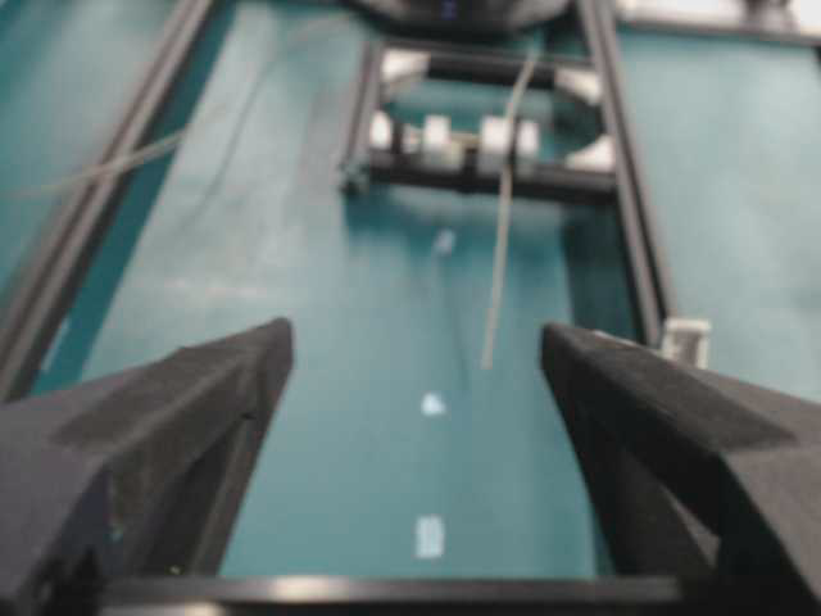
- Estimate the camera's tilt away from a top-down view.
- 45°
